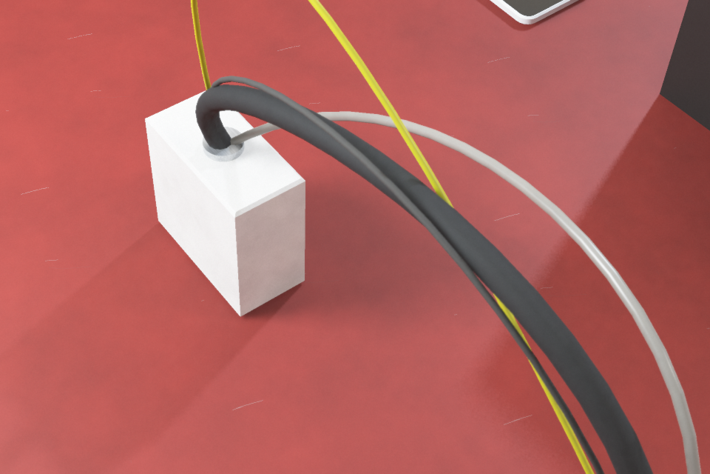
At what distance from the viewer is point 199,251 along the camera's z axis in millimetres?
779

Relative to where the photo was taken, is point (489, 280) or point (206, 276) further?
point (206, 276)

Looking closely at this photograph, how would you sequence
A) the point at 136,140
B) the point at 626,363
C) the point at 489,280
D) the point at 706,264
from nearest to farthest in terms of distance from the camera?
the point at 489,280 < the point at 626,363 < the point at 706,264 < the point at 136,140

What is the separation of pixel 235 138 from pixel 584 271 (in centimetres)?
25.4

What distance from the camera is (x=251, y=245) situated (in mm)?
727

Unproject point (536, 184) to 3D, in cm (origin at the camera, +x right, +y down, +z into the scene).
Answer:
(12.9, -3.8, 85.8)

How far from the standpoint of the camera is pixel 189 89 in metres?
0.908

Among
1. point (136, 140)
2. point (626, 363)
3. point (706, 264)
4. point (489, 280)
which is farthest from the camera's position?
point (136, 140)

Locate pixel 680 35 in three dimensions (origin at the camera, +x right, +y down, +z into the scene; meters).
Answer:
(0.237, -0.147, 0.878)

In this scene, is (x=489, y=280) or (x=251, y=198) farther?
(x=251, y=198)

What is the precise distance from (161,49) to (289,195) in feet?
0.896

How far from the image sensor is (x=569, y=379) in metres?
0.470

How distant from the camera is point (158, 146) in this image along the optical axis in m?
0.750

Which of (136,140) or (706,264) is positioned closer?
(706,264)

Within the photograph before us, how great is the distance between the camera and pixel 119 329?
0.763 m

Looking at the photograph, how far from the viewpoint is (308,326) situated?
2.527ft

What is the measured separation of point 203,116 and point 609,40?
41.3 cm

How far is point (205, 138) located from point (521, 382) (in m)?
0.245

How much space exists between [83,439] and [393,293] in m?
0.217

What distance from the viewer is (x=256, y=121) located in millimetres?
889

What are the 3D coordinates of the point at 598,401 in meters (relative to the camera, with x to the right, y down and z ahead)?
(0.095, 0.064, 0.469)

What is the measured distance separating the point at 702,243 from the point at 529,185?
32.9cm

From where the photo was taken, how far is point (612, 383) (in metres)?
0.751
